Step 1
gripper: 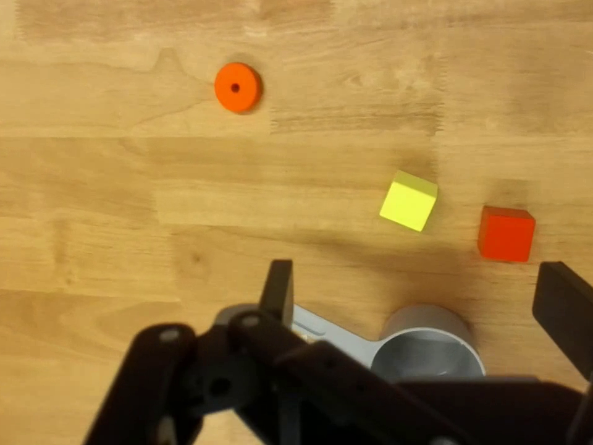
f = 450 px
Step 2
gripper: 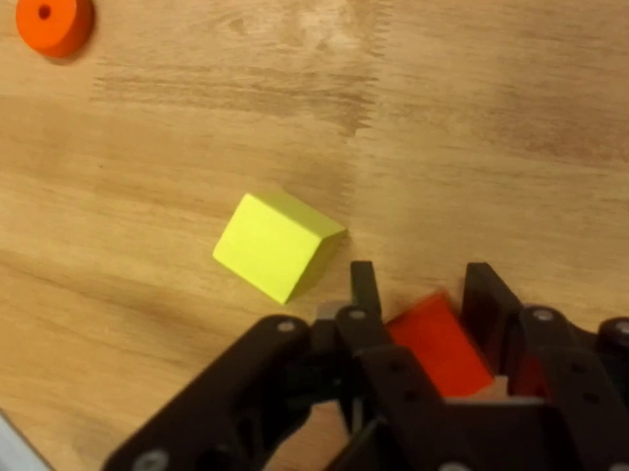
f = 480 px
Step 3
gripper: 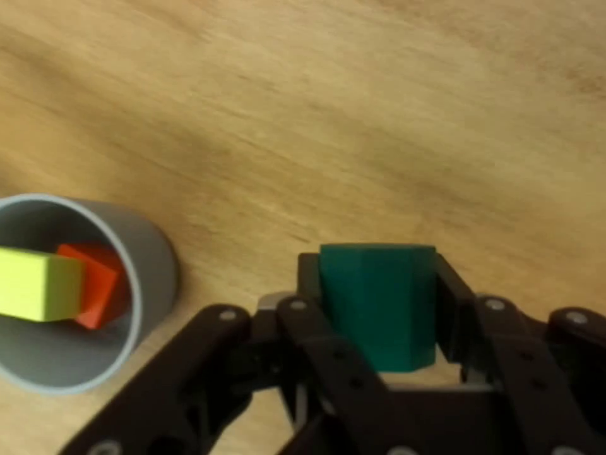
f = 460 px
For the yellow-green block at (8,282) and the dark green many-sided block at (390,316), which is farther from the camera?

the yellow-green block

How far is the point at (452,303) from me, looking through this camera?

0.139 m

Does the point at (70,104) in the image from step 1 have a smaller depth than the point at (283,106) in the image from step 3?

no

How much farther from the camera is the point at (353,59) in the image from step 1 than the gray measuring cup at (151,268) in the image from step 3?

0.135 m

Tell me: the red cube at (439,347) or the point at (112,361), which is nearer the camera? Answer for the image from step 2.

the red cube at (439,347)

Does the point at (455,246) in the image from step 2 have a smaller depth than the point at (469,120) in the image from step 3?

yes

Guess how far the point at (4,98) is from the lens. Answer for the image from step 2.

0.247 m

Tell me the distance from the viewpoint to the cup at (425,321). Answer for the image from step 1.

0.332 m

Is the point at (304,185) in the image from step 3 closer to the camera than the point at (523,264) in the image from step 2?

no

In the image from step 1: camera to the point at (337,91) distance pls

0.348 m

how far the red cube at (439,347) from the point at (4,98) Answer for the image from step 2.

0.241 m

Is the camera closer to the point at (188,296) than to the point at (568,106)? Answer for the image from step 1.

no

